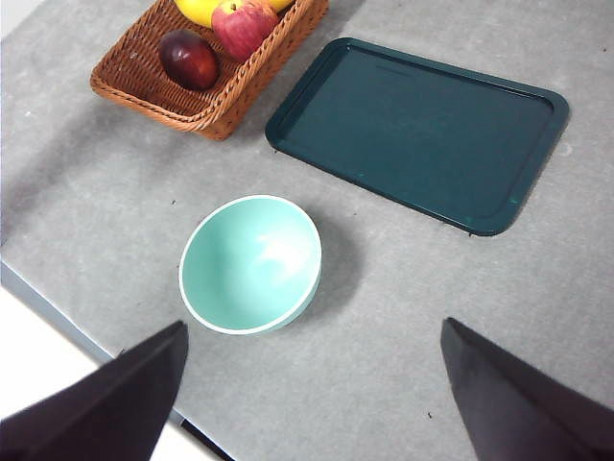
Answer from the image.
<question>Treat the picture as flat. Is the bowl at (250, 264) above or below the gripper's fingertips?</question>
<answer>The bowl at (250, 264) appears above the gripper's fingertips in the picture.</answer>
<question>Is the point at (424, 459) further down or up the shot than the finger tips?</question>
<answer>The point at (424, 459) is further down in the shot.</answer>
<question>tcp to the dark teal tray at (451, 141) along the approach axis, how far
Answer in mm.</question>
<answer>That'd be 314 millimeters.</answer>
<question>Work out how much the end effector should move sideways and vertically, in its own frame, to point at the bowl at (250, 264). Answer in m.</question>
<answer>You'd move 0.061 meters left and 0.106 meters down.</answer>
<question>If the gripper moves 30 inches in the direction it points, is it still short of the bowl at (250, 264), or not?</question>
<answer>Nope</answer>
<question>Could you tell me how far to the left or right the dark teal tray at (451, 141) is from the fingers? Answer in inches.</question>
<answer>5.2 inches right.</answer>
